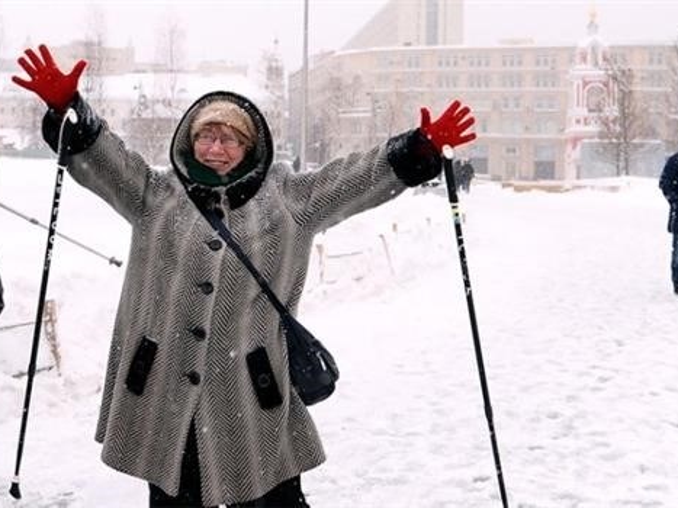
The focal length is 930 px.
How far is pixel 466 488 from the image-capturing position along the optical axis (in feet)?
16.0

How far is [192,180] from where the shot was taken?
2.95 meters

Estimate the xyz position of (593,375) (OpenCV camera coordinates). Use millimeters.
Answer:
(2002, 957, 7437)

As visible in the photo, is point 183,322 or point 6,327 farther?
point 6,327

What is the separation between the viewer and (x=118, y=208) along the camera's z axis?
119 inches

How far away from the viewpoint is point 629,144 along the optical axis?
67.0m

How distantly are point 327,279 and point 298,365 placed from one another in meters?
9.31

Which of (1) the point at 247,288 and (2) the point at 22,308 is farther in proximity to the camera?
(2) the point at 22,308

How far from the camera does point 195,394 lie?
2.89 meters

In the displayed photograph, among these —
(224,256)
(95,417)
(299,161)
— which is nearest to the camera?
(224,256)

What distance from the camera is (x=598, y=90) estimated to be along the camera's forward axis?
77159mm

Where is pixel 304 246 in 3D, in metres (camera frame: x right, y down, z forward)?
(-0.12, -0.03, 3.07)

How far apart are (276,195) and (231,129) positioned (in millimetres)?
258

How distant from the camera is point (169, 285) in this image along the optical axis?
2.93 metres

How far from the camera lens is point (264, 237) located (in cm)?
296

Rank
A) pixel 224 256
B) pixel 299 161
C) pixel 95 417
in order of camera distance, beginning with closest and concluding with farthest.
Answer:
1. pixel 224 256
2. pixel 95 417
3. pixel 299 161

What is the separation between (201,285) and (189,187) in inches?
12.7

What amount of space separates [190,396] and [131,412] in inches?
8.7

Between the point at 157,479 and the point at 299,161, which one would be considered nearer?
the point at 157,479

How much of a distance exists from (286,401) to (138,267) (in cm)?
65

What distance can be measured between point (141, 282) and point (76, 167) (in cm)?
42

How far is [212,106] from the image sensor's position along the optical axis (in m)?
2.99

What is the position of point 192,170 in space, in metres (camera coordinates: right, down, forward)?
(-0.47, -0.27, 2.96)
